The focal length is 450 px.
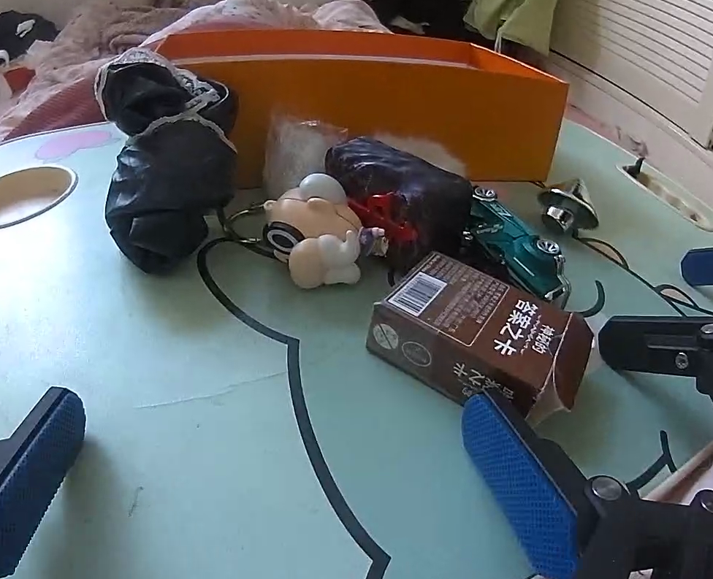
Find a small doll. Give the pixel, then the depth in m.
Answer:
(317, 234), 0.150 m

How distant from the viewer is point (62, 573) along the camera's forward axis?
0.071 metres

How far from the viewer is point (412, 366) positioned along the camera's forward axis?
13.2cm

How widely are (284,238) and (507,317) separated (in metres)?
0.079

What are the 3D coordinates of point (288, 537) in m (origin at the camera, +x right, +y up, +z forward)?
(-0.013, -0.058, 0.092)

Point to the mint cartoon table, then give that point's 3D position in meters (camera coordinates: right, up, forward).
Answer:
(39, 359), at (-0.102, -0.025, 0.118)

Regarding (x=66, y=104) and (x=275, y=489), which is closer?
(x=275, y=489)

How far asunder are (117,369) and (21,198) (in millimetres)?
168

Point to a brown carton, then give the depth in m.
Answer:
(478,337), 0.122 m

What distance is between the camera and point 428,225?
0.505 feet

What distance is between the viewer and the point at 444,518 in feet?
0.328

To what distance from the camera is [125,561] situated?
0.079 m

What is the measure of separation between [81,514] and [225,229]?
13.2 centimetres

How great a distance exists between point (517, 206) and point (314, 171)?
120 mm

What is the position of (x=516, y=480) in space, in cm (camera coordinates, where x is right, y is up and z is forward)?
(3.6, -4.1, 8.7)

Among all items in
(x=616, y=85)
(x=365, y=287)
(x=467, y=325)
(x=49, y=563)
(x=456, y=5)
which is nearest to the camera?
(x=49, y=563)

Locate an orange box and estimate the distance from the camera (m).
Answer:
(390, 103), 0.207 m

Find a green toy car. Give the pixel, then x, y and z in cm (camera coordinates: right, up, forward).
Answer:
(515,234), at (5.9, 1.9, 15.6)

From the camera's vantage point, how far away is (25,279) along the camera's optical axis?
0.145 meters

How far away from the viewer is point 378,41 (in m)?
0.302

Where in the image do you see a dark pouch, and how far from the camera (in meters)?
(428,189), 0.153 meters

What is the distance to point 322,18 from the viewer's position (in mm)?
733
